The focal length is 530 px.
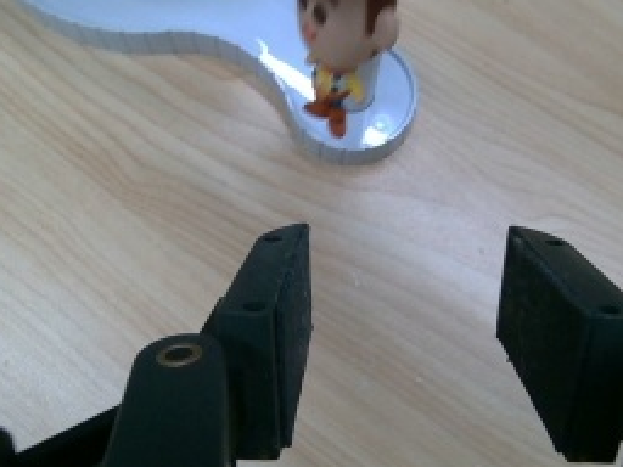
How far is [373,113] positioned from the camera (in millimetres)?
230

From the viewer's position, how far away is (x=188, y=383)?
0.07 meters

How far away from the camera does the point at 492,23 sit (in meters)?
0.26

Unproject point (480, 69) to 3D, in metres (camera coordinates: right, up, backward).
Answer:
(0.083, 0.080, -0.253)

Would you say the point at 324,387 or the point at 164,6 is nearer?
the point at 324,387

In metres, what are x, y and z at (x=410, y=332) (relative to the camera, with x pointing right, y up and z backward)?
(0.042, -0.042, -0.219)

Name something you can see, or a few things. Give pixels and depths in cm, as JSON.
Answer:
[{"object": "figurine", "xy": [339, 35], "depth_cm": 13.5}]

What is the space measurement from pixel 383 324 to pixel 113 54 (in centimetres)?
17.3

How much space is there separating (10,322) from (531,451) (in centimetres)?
21.6

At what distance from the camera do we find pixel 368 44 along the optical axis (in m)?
0.14

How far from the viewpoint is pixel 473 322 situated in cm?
22.0

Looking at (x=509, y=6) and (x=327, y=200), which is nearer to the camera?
(x=327, y=200)

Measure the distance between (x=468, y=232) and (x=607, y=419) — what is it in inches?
6.44

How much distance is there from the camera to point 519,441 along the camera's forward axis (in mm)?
207

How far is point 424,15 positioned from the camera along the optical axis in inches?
10.24

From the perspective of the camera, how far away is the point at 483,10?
26.2 cm

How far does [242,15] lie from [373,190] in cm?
9.7
